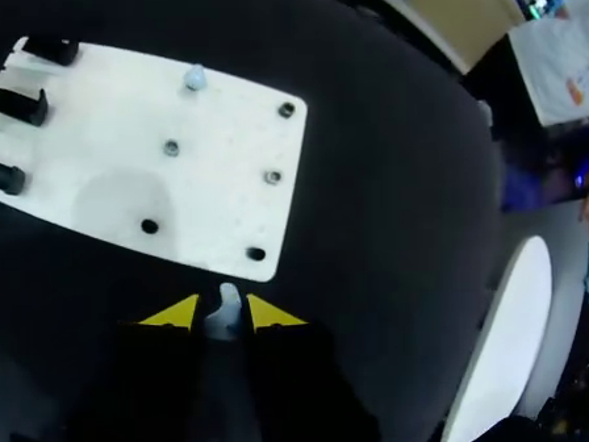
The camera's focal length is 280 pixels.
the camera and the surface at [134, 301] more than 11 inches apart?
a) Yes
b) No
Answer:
b) No
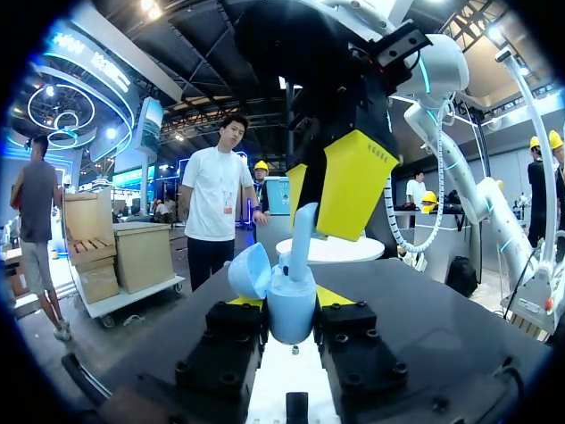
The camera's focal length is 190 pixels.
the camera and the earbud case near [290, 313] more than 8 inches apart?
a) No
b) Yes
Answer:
a) No
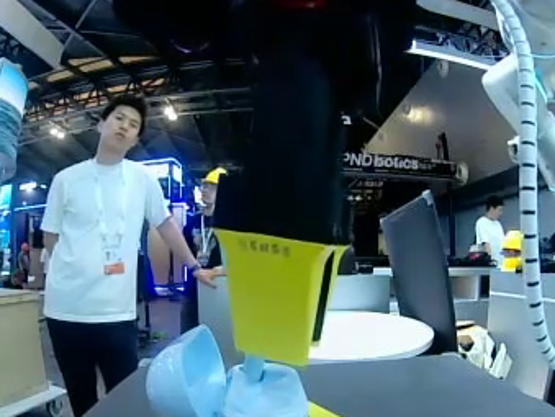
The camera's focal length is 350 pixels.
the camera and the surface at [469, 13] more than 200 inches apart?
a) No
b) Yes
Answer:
a) No
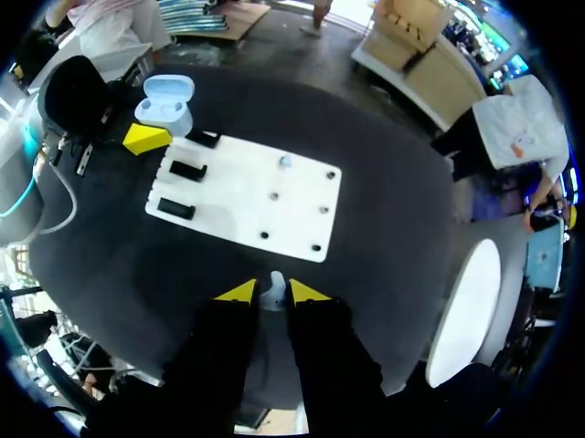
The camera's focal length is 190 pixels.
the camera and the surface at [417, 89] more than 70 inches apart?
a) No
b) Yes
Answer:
a) No
